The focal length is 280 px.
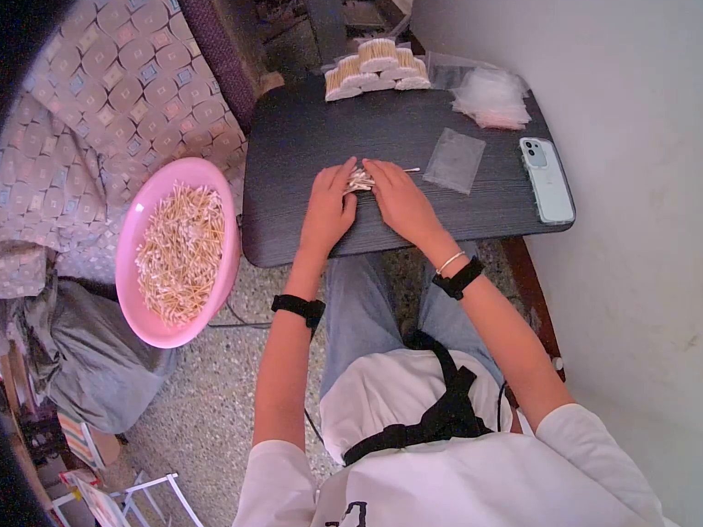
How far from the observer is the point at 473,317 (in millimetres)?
331

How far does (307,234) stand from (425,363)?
26.7 cm

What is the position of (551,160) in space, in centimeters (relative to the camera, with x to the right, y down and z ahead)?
(34.3, -19.3, 38.2)

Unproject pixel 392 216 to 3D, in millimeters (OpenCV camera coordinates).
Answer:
(56, -65, 383)

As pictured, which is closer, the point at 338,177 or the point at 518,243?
the point at 338,177

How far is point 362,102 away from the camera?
0.47m

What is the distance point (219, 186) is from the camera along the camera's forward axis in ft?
1.42

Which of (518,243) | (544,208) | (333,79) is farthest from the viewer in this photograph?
(518,243)

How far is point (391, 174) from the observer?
0.39 meters

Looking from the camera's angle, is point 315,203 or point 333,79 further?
point 333,79

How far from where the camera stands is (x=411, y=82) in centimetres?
43.0

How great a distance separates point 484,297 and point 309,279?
23.3 centimetres

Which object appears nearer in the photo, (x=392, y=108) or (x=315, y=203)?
(x=315, y=203)

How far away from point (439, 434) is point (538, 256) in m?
0.57

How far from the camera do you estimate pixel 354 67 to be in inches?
16.06

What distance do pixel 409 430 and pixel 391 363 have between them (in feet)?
0.40

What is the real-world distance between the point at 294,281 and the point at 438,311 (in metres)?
0.31

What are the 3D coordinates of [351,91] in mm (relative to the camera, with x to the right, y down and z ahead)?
(-13, -309, 439)

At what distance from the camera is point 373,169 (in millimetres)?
400

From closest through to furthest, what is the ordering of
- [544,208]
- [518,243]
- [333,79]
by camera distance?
[544,208], [333,79], [518,243]

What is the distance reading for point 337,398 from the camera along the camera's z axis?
16.59 inches

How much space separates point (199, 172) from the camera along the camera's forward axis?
47.0 cm

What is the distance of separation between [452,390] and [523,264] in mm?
569
